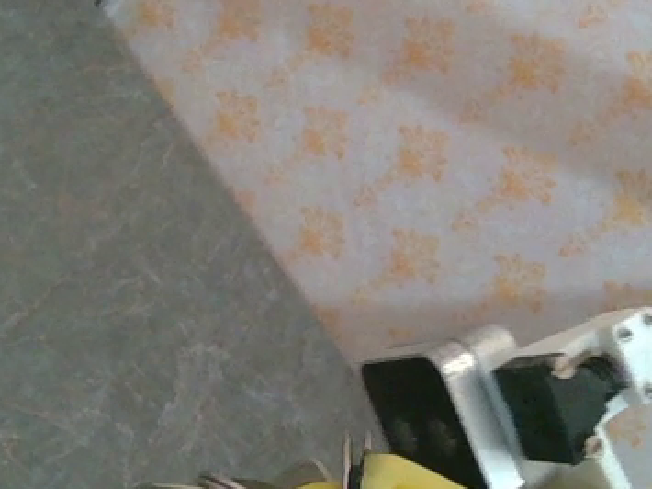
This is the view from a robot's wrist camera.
Question: Can you tell how far the point at column 4, row 17 is from the camera, in cm?
Answer: 56.3 centimeters.

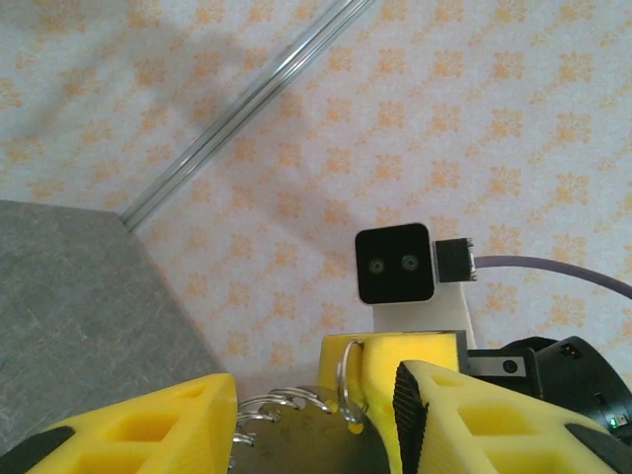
Question: Can you tell how far the point at column 432, row 219 is from the camera, in cm?
Answer: 65.6 centimeters.

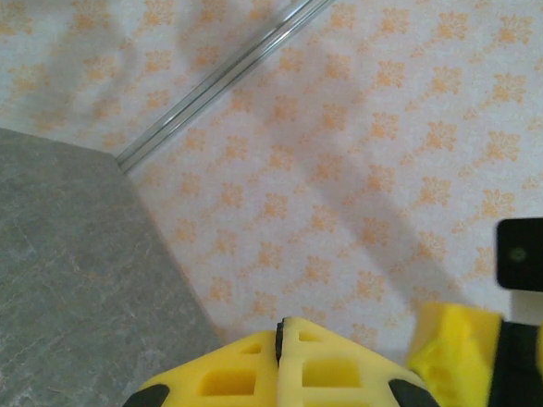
Question: Can you tell how far the point at column 149, row 96 is from the camera, in cm?
Answer: 67.5 centimeters.

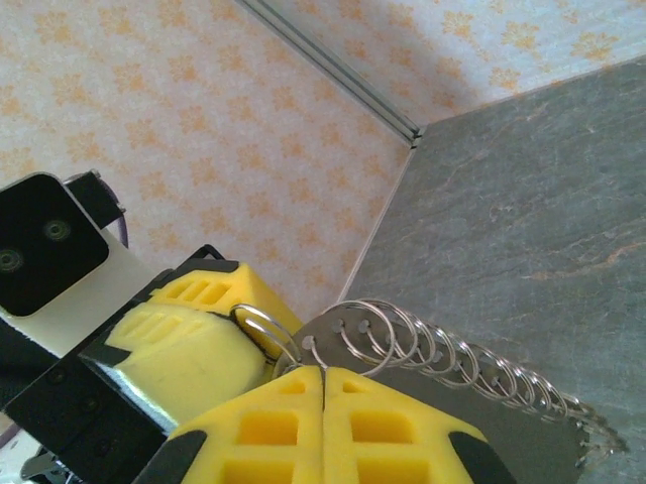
Question: Can you tell how far the point at column 130, row 139 is from the camera, in cm?
Answer: 68.3 centimeters.

